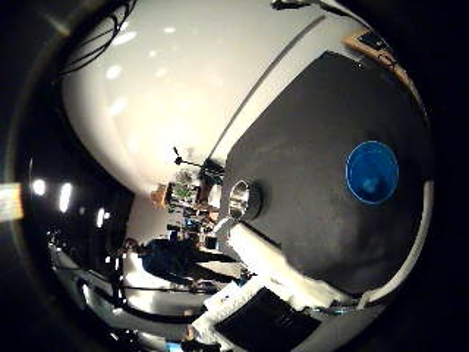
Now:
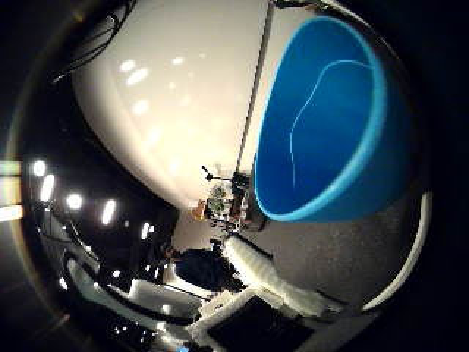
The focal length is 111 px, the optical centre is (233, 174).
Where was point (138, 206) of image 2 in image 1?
[94, 189]
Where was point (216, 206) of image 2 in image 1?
[182, 191]
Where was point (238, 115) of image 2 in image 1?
[230, 102]
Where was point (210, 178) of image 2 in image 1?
[179, 161]
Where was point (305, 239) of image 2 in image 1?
[316, 223]
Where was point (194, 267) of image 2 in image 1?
[160, 258]
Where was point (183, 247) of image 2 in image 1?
[140, 234]
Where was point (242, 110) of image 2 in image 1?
[236, 99]
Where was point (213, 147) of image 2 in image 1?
[190, 128]
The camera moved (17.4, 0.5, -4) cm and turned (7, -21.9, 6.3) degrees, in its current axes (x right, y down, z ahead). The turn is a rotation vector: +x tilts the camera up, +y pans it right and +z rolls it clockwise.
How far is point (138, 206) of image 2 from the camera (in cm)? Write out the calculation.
In image 1: (94, 189)
Lens distortion: too large to triangulate
Estimated depth ~ 309.5 cm
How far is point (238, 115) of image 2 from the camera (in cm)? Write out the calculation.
In image 1: (230, 102)
Lens distortion: too large to triangulate
Estimated depth ~ 79.7 cm
